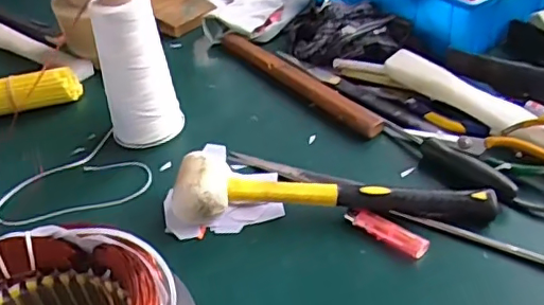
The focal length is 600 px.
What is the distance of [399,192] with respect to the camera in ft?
1.752

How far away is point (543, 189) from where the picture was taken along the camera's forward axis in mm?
564

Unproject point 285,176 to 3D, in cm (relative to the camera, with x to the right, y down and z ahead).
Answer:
(1.4, 2.4, 59.9)

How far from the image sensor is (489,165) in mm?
568

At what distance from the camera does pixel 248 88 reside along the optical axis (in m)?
0.725

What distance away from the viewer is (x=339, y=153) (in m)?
0.632

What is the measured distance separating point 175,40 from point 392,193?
43.5 cm

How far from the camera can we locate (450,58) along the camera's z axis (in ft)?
2.394

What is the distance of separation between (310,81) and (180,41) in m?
0.231

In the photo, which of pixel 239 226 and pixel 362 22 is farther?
pixel 362 22

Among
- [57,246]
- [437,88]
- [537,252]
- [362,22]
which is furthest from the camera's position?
[362,22]

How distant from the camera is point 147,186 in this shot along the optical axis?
0.602 metres

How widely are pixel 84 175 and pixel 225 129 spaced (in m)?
0.159

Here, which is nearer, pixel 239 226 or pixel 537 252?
pixel 537 252

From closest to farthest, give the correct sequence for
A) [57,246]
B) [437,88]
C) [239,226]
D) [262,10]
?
[57,246] < [239,226] < [437,88] < [262,10]

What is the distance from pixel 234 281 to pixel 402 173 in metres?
0.202

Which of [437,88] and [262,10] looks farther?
[262,10]

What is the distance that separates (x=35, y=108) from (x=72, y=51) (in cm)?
9.9

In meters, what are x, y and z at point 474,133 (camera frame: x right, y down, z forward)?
(0.205, -0.019, 0.605)

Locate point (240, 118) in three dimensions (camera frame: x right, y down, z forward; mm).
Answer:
(-36, -39, 687)

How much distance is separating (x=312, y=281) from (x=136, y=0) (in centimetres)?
31.6

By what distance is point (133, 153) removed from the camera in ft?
2.152

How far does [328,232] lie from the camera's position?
1.767 feet
